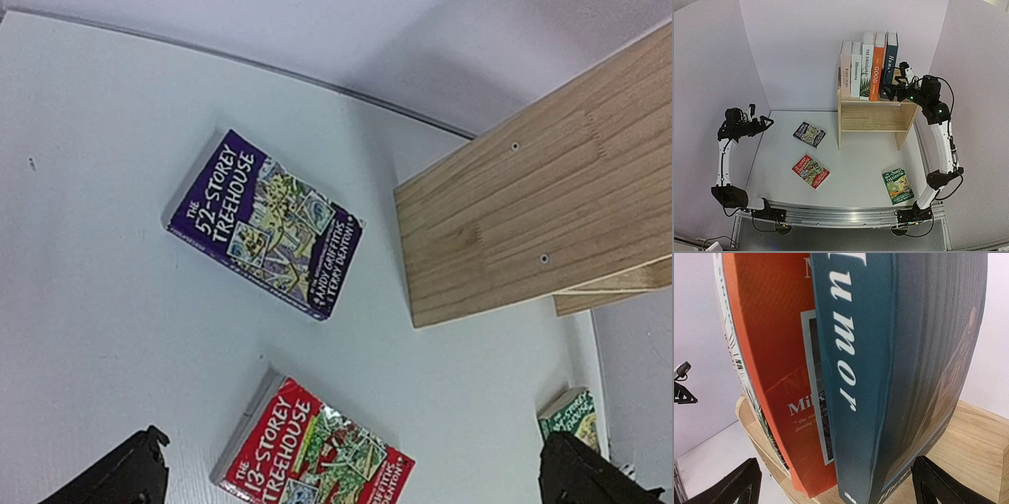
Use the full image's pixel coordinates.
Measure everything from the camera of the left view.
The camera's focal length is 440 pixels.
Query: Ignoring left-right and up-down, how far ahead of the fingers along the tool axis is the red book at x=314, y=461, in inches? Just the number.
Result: 8.1
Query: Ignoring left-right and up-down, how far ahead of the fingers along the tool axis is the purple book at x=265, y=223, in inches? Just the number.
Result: 14.2
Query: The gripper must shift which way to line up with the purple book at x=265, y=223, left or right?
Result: left
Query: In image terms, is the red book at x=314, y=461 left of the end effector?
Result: Yes.
